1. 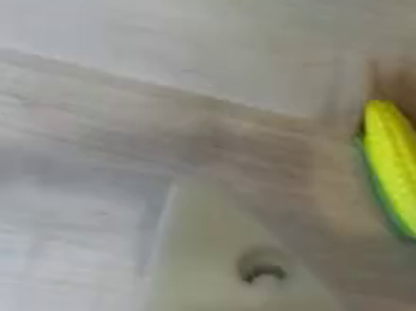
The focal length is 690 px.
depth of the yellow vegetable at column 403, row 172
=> Approx. 365 mm.
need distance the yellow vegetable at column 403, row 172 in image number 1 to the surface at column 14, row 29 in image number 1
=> Approx. 219 mm.
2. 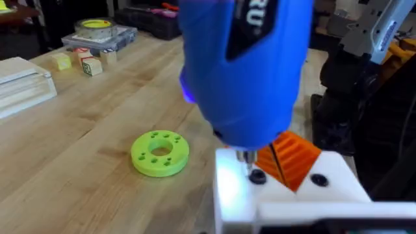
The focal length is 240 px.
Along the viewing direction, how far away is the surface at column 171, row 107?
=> Approx. 491 mm.
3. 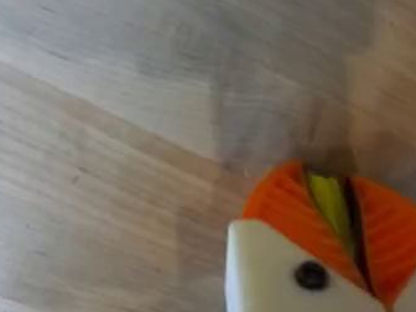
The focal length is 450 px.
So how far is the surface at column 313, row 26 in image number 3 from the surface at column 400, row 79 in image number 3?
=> Approx. 47 mm.
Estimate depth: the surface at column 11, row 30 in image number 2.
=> Approx. 2967 mm.
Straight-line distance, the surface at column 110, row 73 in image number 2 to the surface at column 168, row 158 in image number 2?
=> Approx. 337 mm.
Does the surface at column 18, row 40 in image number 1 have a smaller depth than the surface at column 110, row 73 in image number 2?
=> Yep.
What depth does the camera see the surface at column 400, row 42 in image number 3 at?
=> Approx. 196 mm.
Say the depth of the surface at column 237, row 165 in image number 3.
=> Approx. 196 mm.
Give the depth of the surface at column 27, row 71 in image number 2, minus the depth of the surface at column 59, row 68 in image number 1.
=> 66 mm.
